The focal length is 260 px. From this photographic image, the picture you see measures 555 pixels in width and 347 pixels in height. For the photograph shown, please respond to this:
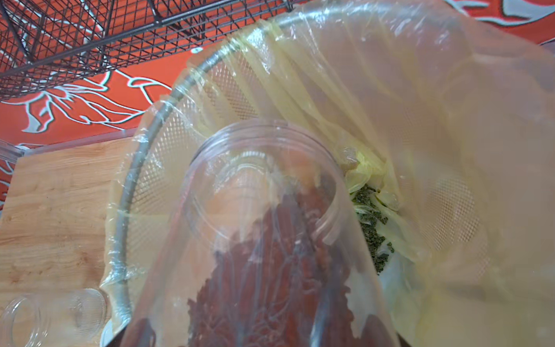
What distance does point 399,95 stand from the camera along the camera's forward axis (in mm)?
194

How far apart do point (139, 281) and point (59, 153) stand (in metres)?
0.648

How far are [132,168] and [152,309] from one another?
128mm

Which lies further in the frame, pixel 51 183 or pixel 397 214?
pixel 51 183

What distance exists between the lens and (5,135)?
0.599 metres

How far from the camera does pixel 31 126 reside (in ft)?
1.887

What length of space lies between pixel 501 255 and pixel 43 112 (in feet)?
2.447

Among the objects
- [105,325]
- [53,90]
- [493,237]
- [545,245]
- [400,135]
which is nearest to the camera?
[545,245]

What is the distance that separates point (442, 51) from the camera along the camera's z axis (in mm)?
138

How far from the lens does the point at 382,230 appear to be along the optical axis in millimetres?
370

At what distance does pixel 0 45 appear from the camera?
375 mm

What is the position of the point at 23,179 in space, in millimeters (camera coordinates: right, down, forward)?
(-640, 16, 610)

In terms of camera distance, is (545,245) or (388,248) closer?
(545,245)

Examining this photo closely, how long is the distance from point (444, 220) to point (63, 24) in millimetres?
528

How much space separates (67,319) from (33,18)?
0.474m

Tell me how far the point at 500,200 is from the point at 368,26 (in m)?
0.112

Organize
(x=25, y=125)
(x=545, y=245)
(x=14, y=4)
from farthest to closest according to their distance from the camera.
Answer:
(x=25, y=125) > (x=14, y=4) > (x=545, y=245)

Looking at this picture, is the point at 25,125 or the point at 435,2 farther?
the point at 25,125

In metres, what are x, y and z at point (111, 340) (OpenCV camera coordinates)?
(-0.050, 0.047, 0.074)

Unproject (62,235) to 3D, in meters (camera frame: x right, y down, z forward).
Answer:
(-0.463, 0.124, 0.527)

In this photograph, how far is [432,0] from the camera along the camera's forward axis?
141mm

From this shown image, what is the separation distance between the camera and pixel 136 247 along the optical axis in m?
0.167

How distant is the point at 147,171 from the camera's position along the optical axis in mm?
185
